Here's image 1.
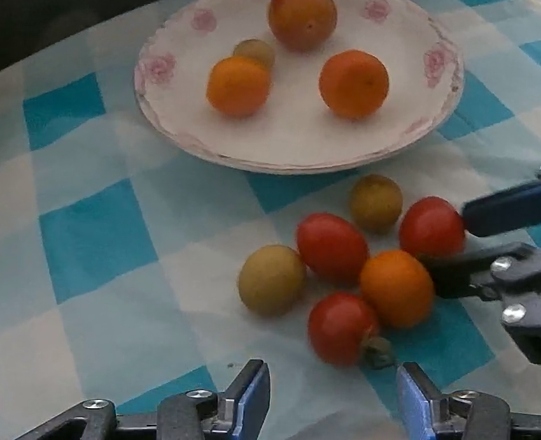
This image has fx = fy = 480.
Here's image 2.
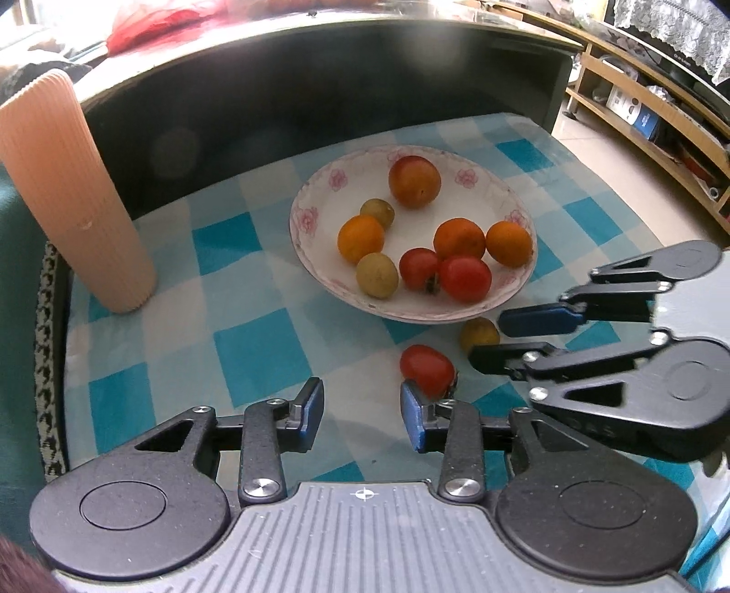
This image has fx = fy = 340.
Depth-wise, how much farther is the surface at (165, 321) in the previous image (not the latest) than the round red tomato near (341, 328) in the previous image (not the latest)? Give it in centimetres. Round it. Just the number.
3
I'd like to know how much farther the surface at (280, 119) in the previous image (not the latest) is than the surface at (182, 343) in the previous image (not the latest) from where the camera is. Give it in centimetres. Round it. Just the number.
6
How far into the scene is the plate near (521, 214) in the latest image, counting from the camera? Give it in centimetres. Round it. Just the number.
24
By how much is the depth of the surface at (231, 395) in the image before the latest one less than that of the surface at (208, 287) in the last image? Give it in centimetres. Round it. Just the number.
12
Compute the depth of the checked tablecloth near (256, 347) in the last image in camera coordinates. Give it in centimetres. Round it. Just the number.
21
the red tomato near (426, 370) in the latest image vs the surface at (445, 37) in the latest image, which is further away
surface at (445, 37) in the latest image
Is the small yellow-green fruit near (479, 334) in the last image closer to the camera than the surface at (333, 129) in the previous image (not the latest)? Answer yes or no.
Yes.
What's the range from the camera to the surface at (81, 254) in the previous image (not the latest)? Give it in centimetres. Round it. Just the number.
22
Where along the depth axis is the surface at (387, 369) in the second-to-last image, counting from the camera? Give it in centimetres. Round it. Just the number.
18
